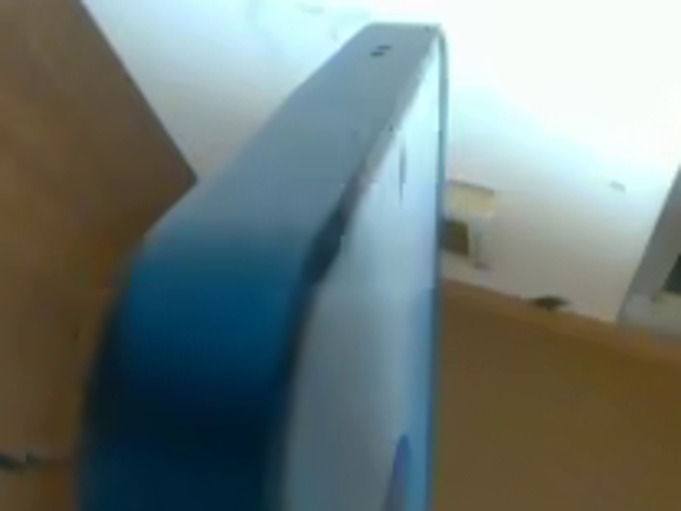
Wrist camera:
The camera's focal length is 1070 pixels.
### Is the gap between the camera and pixel (299,260) smaller than 100mm?
Yes.

### I need the actual distance from pixel (558,348) to pixel (548,401), not the on-screen one. Roughly is fine. Tell me briefly.
47mm

### Quick one: depth of pixel (24,90)? Roughly is fine. Tell me briefly.
Estimated at 614mm.

